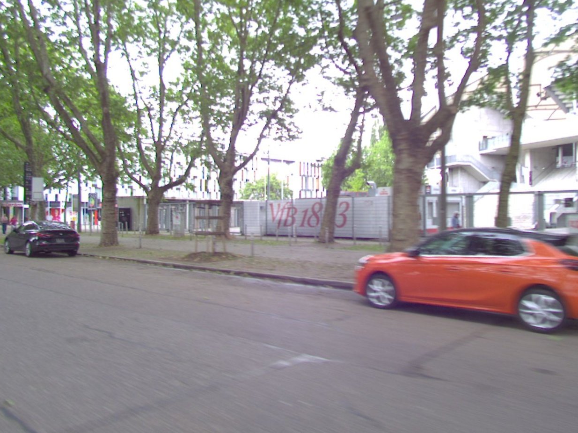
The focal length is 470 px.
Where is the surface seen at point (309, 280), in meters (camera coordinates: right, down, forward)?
(0.50, 1.54, 11.58)

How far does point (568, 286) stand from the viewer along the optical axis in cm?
612

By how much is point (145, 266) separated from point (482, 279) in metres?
11.8

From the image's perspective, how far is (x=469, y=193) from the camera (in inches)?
931

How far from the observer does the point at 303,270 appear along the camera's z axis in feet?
43.6

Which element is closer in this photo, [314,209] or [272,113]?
[272,113]

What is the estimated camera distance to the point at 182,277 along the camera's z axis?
40.8 ft

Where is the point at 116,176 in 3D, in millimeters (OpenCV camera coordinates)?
(-8209, -1861, 22430)

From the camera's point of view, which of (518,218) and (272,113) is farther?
(518,218)

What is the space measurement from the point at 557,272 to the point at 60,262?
1549cm

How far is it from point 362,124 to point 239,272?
13800 mm

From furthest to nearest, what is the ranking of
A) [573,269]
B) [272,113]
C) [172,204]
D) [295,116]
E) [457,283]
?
[172,204]
[295,116]
[272,113]
[457,283]
[573,269]

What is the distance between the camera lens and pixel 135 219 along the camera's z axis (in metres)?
45.4

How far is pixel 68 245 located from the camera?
18558 mm

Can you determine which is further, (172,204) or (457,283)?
(172,204)

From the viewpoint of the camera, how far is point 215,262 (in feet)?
52.6

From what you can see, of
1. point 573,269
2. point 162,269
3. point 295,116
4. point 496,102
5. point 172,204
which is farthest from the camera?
point 172,204

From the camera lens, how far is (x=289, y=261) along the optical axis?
15646 millimetres

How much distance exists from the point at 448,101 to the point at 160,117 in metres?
25.3

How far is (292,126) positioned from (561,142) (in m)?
41.7

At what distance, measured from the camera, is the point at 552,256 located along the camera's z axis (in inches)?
252

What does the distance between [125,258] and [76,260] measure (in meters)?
1.75

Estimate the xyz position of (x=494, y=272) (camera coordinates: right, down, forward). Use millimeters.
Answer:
(2993, 794, 6760)
